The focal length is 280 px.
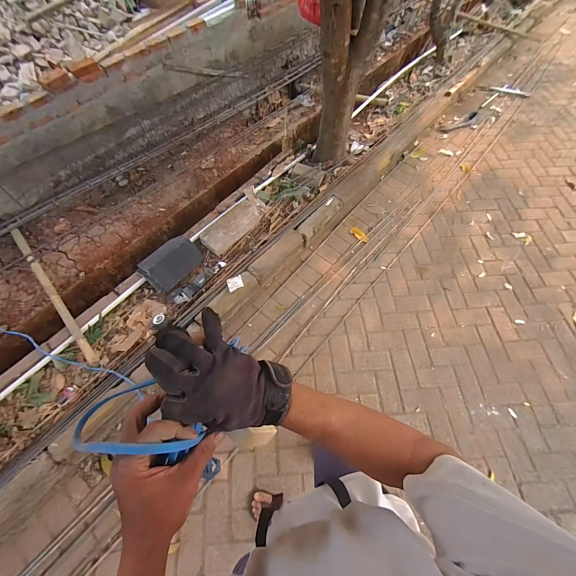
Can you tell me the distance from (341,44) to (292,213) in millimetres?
846

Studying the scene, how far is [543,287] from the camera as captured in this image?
1.712 m

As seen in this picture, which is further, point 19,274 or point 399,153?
point 399,153

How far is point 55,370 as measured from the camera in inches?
53.43

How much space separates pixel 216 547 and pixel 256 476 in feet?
0.891

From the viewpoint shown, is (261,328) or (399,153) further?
(399,153)

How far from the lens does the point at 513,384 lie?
4.645ft

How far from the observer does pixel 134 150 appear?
2.094m

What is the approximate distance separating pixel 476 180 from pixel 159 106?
2.381m

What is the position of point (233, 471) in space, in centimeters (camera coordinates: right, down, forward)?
(-23.6, 79.8, 121.6)

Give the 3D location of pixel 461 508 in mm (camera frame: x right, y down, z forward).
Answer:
(152, 193, 245)

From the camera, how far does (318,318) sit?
1.590 metres

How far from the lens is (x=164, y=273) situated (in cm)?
155.8

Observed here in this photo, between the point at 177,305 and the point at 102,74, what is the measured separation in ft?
4.937

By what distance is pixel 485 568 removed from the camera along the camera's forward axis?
203 mm

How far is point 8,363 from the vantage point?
1.597 m

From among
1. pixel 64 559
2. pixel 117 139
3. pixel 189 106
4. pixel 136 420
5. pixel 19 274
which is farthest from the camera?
pixel 189 106

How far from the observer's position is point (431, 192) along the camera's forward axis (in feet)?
6.572

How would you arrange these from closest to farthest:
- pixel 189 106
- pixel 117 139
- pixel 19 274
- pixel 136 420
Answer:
pixel 136 420, pixel 19 274, pixel 117 139, pixel 189 106

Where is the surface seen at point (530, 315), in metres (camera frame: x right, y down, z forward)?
(1.375, 0.157, 1.584)

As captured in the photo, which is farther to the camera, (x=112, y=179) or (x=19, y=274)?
(x=112, y=179)

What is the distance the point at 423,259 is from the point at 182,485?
179.3cm

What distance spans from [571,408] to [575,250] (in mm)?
1022
